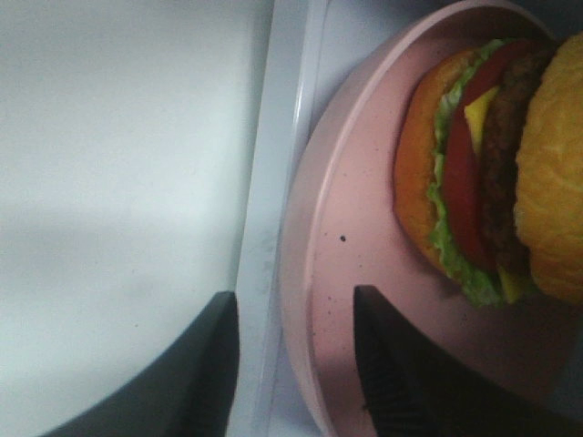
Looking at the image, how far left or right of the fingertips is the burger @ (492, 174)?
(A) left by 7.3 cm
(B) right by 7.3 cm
(B) right by 7.3 cm
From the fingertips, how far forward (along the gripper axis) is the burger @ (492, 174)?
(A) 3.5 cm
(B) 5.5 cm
(B) 5.5 cm
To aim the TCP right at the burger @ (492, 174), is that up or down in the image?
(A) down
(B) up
(B) up
